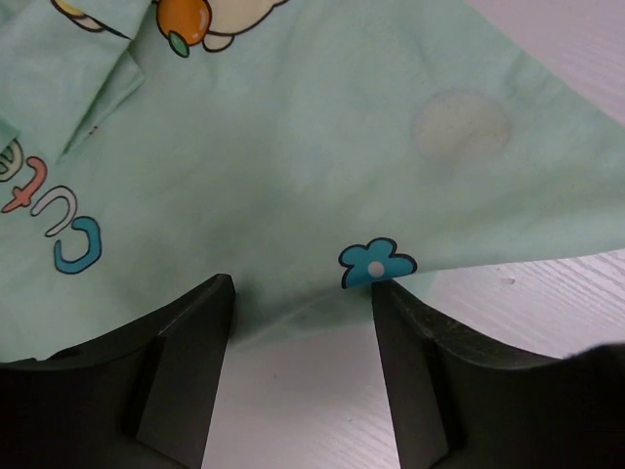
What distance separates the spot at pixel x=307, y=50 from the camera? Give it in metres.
0.15 metres, roughly.

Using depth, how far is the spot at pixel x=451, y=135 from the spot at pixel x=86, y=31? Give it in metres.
About 0.15 metres apart.

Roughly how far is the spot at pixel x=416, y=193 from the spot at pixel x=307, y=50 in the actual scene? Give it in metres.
The distance is about 0.07 metres.

